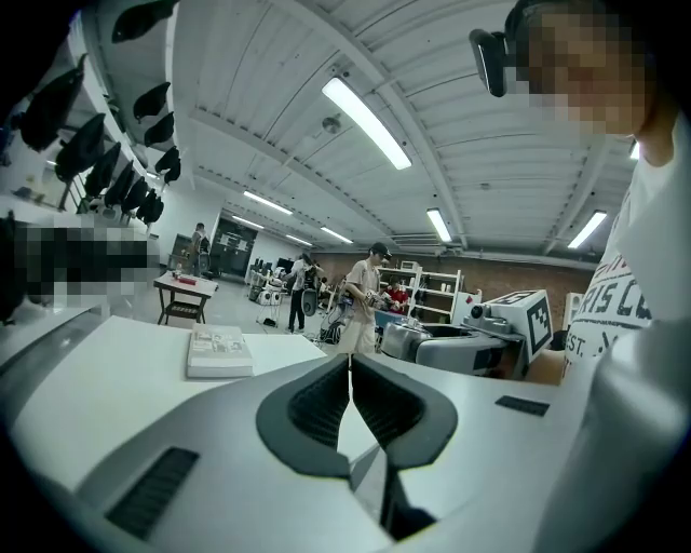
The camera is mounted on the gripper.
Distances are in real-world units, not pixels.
direct distance point 308,203–point 476,267: 14.8 ft
point 477,255 vs point 456,191 nearer camera: Point 456,191
depth difference (point 420,298 farther than point 430,157): 7.7 ft
point 308,203 camera distance: 12.8 ft
point 476,267 z distance from camera: 11.2 ft
measured depth of point 325,348: 8.2 ft
